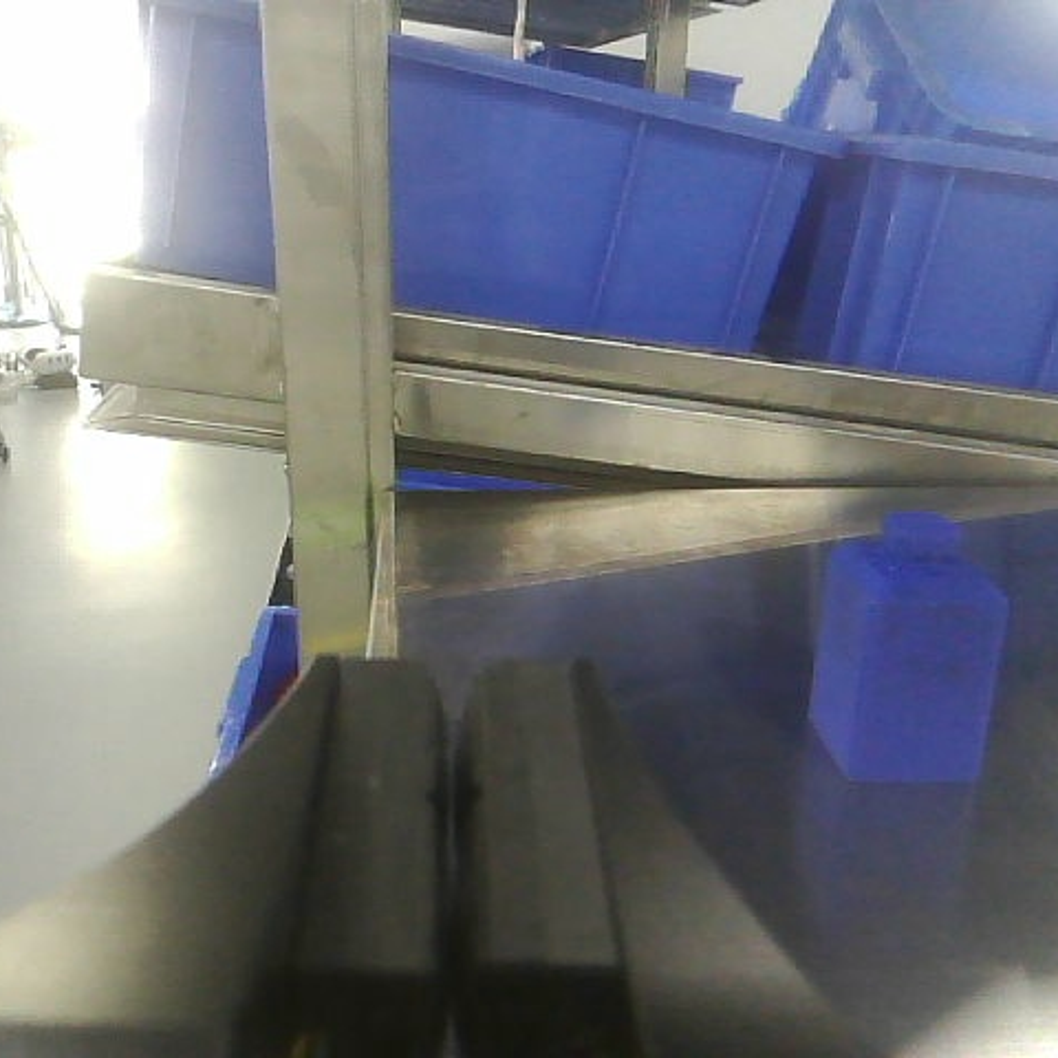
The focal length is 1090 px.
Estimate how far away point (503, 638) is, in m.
0.46
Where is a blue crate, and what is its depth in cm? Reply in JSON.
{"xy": [968, 263], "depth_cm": 70.4}
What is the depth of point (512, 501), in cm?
64.5
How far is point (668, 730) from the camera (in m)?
0.40
